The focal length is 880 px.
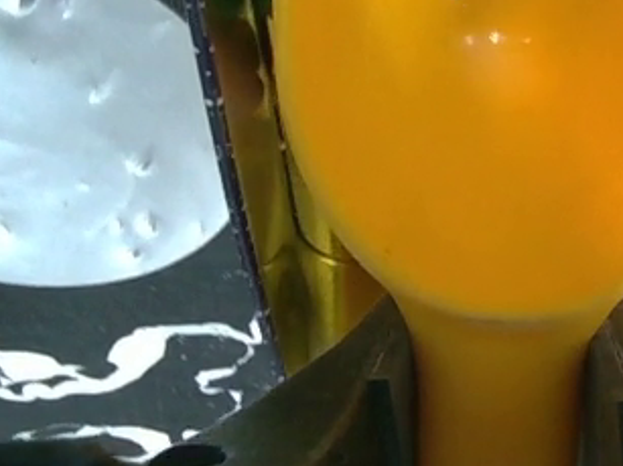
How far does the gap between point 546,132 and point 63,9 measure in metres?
0.08

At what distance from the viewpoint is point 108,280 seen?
21.5 cm

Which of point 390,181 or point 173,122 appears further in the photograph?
point 173,122

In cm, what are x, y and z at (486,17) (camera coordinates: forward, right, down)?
(12.1, 2.4, -3.0)

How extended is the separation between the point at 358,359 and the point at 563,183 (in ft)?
0.12

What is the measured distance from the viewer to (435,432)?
4.57 inches

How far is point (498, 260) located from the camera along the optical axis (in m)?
0.11

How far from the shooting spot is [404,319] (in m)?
0.12

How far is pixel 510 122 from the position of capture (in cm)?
11.8

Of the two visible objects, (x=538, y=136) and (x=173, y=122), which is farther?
(x=173, y=122)

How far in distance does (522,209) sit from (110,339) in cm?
14.4

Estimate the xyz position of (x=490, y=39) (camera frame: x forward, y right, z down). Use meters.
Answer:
(0.121, 0.025, -0.027)

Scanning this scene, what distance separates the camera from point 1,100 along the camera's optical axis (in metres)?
0.16

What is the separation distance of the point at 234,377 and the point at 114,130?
0.08 metres

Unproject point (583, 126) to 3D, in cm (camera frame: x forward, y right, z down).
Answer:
(11.5, 3.7, -1.4)

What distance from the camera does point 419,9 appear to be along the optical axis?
120 mm

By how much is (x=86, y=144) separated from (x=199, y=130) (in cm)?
2.0

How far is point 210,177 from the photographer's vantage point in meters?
0.18

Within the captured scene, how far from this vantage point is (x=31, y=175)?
0.580 ft

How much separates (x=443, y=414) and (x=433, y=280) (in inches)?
0.73
